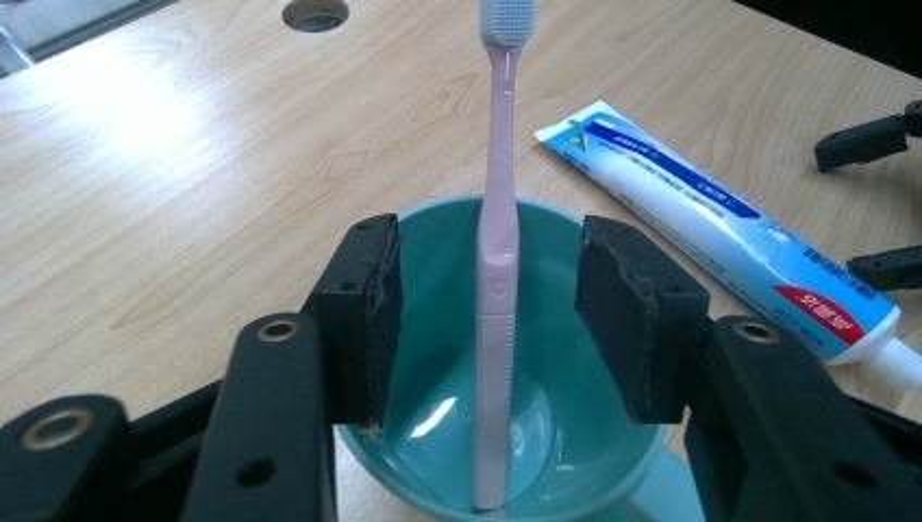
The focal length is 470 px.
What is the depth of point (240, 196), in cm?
26.0
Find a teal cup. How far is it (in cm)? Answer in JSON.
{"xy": [605, 488], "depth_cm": 10.6}
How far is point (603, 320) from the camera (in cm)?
10.1
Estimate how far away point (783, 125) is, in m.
0.31
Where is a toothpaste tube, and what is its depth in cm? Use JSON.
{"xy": [770, 266], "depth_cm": 21.7}
